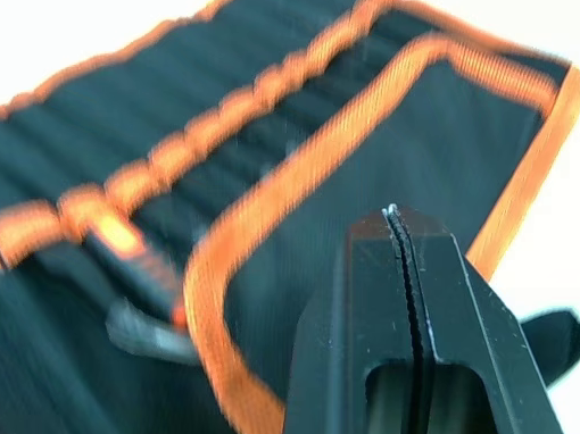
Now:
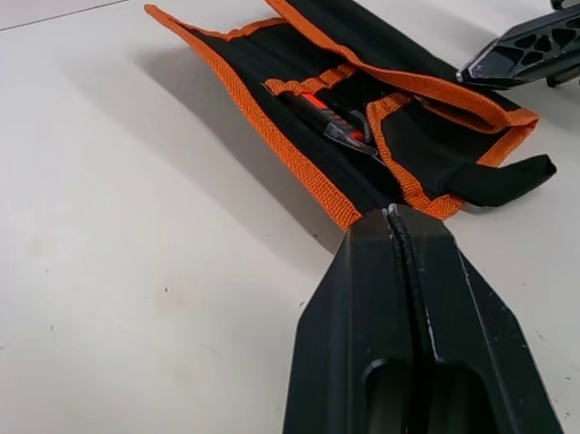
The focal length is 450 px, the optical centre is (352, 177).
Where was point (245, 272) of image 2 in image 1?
out of view
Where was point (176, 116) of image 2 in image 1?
out of view
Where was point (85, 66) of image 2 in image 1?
out of view
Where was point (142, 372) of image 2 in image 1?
out of view
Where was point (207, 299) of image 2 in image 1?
out of view
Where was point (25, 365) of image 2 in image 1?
out of view
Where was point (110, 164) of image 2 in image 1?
out of view
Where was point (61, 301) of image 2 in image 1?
out of view
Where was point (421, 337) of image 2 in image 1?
on the gripper
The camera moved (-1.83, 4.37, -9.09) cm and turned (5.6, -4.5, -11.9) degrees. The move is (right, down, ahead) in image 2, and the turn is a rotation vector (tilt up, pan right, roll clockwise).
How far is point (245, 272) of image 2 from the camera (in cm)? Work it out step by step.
Match in image 1: out of view, so can't triangulate
Depth by eye ≈ 15.7 cm
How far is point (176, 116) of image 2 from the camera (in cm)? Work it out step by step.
Match in image 1: out of view, so can't triangulate
Depth by eye ≈ 20.9 cm
